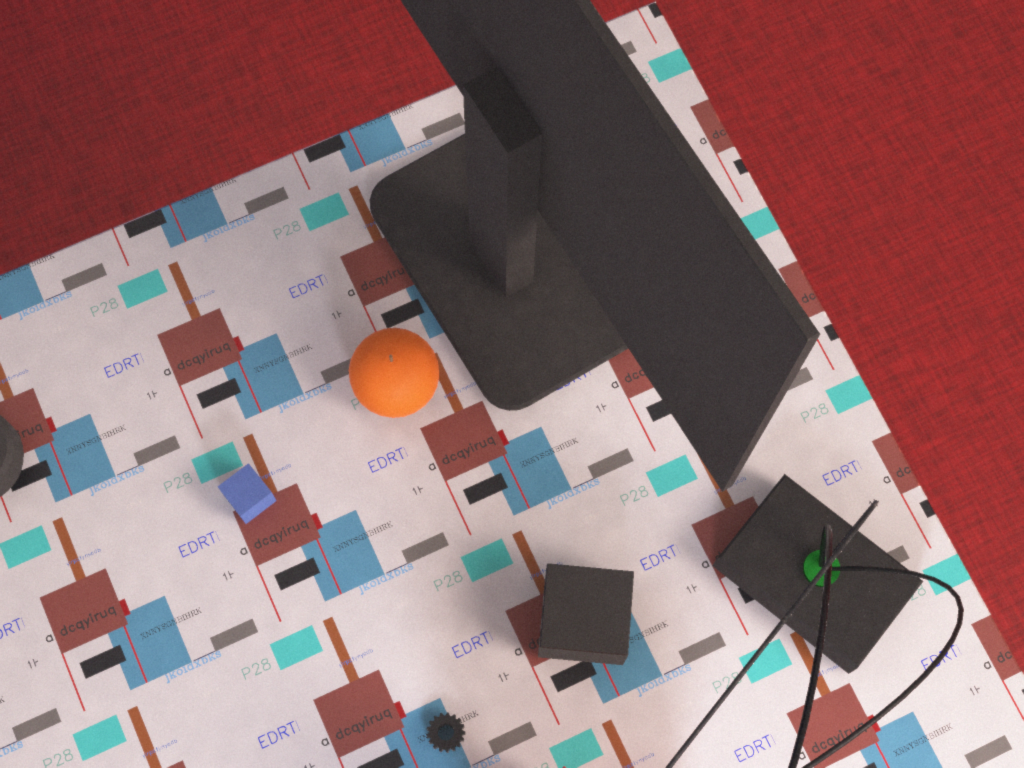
Operator: Between the monitor at pixel (610, 217) and the cube at pixel (247, 493), how much farther out is the latter (m)?
Robot: 0.23 m
Operator: What distance separates the box at pixel (586, 614) from the camera (m)?
Robot: 1.20 m
Operator: Please determine how far apart the point at (359, 399) and the cube at pixel (247, 493) are. (Unit: m)
Robot: 0.11 m
Operator: So how much further back is the point at (803, 516) than the point at (614, 137), then (m)?
Robot: 0.31 m
Operator: Find out if the gear at pixel (438, 725) is farther than 2 m from the camera
Reply YES or NO.
Robot: NO
Operator: Seen from the camera, which is farther off, the point at (745, 295) or the point at (776, 607)?
Robot: The point at (776, 607)
